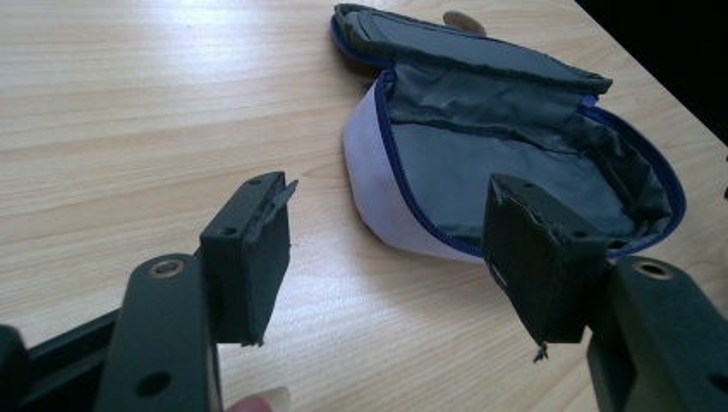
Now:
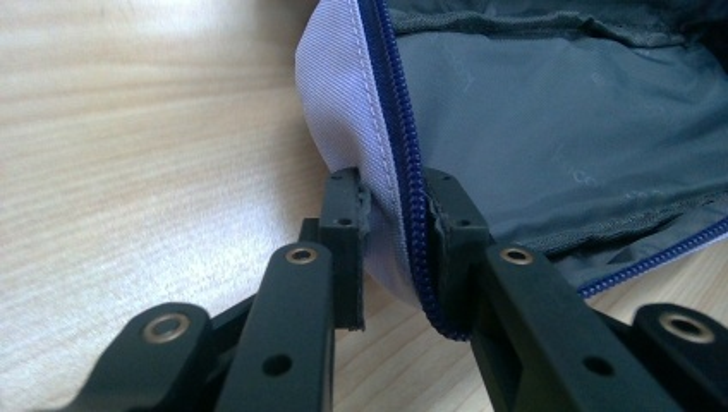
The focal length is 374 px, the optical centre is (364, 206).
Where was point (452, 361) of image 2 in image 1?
out of view
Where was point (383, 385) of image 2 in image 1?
out of view
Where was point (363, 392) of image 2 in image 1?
out of view
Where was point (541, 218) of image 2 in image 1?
out of view
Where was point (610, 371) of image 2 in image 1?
on the gripper
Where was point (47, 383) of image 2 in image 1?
out of view
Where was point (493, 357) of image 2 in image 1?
on the gripper
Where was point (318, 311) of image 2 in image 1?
on the gripper
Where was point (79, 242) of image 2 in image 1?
out of view
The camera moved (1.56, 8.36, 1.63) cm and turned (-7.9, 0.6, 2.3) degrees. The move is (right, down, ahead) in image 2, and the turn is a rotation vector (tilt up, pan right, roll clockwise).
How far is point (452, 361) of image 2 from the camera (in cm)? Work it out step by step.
Same point in image 1: out of view, so can't triangulate
Estimated depth ≈ 13.3 cm
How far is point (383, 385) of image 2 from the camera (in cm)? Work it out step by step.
Same point in image 1: out of view, so can't triangulate
Estimated depth ≈ 12.3 cm
